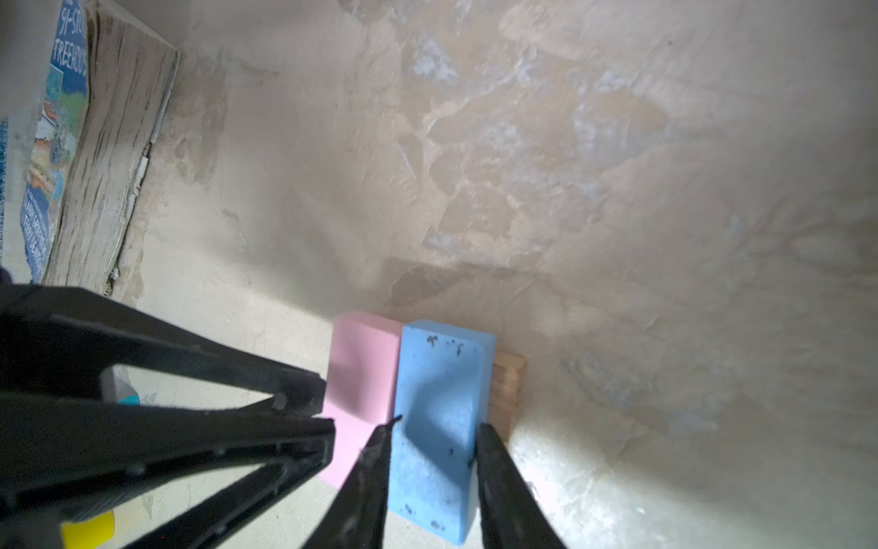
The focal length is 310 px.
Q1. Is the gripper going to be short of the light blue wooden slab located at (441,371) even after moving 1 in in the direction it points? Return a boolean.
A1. false

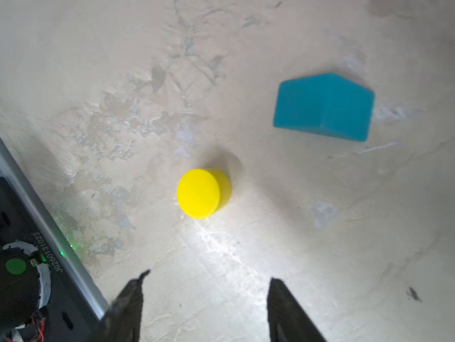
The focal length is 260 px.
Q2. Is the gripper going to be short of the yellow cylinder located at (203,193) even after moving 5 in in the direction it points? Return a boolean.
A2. false

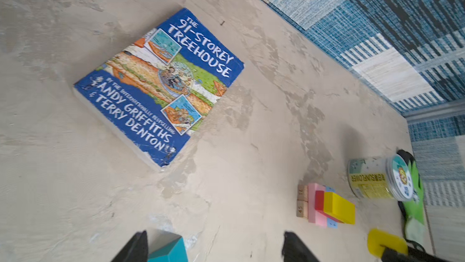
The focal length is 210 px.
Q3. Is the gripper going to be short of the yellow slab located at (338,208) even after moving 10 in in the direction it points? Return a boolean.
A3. false

